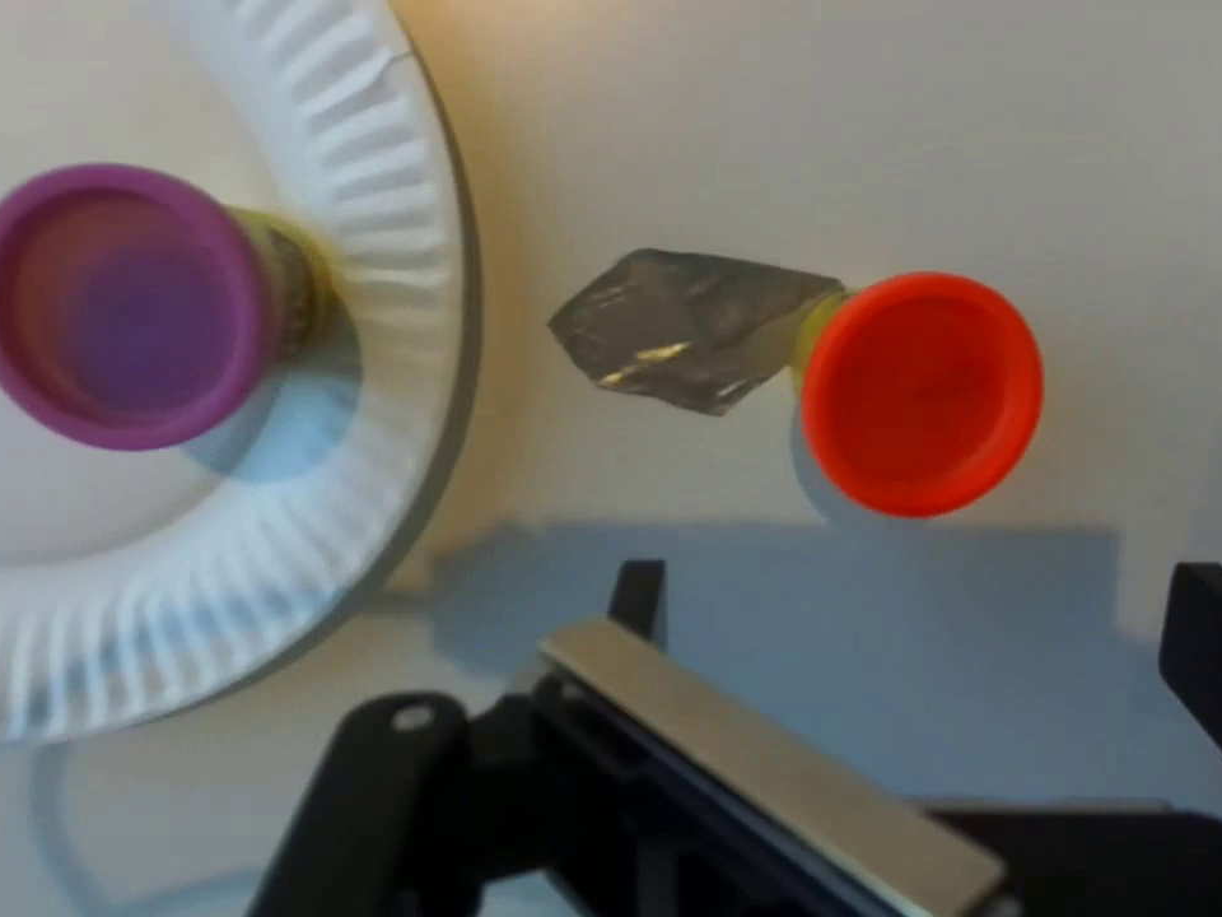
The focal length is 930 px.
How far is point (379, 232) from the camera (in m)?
0.210
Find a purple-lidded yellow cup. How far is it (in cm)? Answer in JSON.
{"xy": [148, 291], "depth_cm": 16.8}
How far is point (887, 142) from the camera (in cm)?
22.9
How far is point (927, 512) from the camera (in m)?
0.199
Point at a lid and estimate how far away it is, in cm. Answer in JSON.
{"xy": [923, 392], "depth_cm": 19.8}
